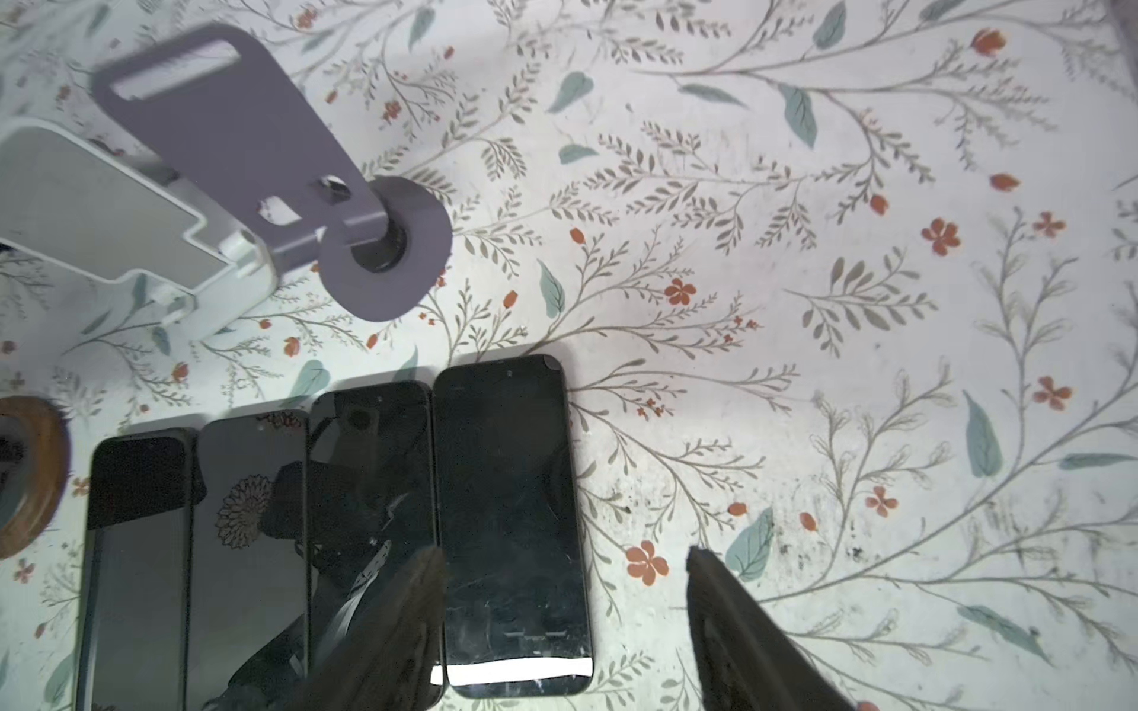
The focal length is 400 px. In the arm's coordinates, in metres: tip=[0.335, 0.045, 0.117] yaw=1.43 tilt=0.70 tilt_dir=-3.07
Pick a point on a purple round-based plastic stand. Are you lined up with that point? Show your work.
Purple round-based plastic stand: pixel (395, 289)
Where the gripper would land if it went straight down: (598, 502)
Offset right in the picture ≈ -0.117 m
Offset up in the picture ≈ 0.110 m
Picture right, in the arm's axes = (cos(yaw), sin(yaw)) = (cos(1.43), sin(1.43)) = (0.140, 0.990)
Picture up, in the arm's axes = (-sin(yaw), cos(yaw)) = (-0.990, 0.140)
Move = offset right · picture right + offset up · picture up = -0.117 · (0.140, 0.990) + 0.110 · (-0.990, 0.140) = (-0.125, -0.100) m
New position = tip + move = (0.335, 0.045) + (-0.125, -0.100) = (0.210, -0.055) m
Length of the move = √((-0.125)² + (-0.100)²) = 0.160 m
Lined up (within 0.02 m)? 0.160 ≥ 0.02, so no
